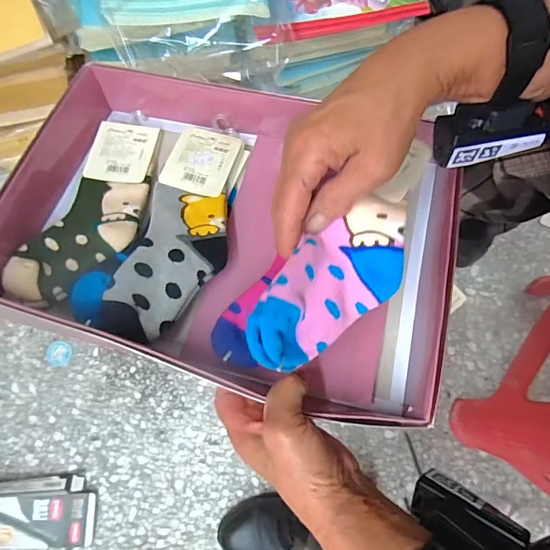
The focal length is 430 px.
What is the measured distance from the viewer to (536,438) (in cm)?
54.1

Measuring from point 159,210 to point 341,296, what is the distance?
0.186 m

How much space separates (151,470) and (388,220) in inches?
25.49

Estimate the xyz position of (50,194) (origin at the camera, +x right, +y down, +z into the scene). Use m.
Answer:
(-0.219, -0.078, 0.416)

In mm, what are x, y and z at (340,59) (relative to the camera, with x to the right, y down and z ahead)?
(88, -291, 575)

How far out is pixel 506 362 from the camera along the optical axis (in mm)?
755

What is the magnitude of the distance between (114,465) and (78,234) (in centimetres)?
51.3

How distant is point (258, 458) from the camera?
289 millimetres

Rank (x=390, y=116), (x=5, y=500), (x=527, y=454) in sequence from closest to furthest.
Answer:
1. (x=390, y=116)
2. (x=527, y=454)
3. (x=5, y=500)

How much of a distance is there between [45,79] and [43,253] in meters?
0.336

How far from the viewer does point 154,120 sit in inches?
18.12

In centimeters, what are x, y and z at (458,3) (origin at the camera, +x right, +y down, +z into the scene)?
(26.2, -38.9, 61.2)

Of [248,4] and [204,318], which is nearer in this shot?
[204,318]

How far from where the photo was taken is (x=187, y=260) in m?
0.356

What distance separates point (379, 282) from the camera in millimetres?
281

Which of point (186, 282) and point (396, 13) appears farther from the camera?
point (396, 13)

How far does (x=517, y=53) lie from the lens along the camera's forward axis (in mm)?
247

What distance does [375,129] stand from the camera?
0.248 m

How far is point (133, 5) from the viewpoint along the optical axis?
1.463ft

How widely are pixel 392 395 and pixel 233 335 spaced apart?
13.9 cm

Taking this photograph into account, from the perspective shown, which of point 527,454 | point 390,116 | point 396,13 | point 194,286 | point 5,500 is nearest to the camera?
point 390,116

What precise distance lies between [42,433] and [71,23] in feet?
2.110

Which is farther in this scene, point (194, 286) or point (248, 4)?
point (248, 4)
